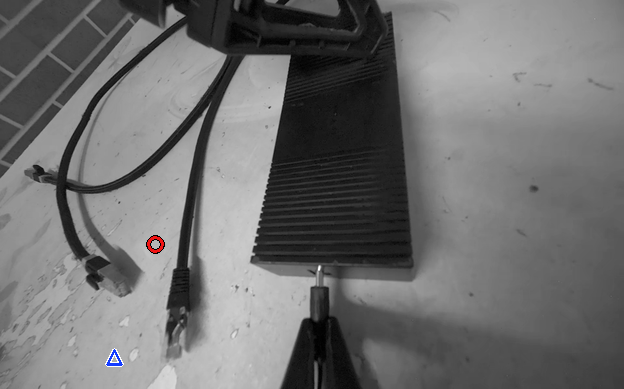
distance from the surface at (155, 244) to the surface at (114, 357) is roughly 66 mm
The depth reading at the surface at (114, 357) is 134 mm.
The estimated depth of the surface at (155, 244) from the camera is 161 mm.
